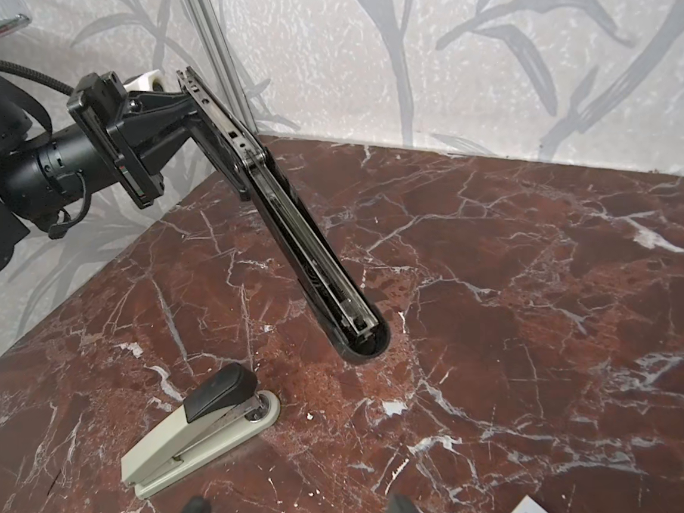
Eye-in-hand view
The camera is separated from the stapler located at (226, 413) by 36cm.
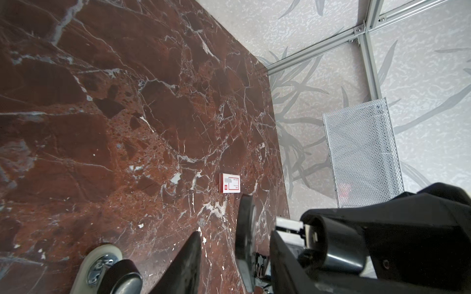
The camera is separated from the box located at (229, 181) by 38cm.
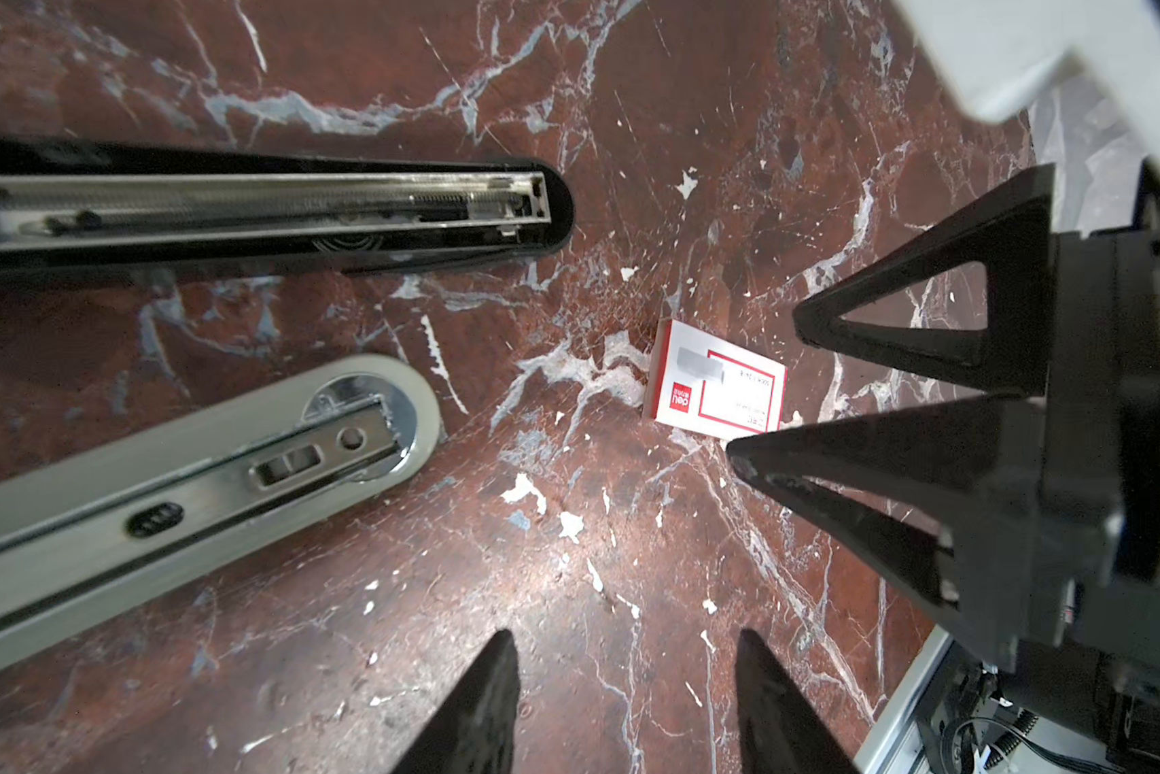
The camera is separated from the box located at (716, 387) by 20cm.
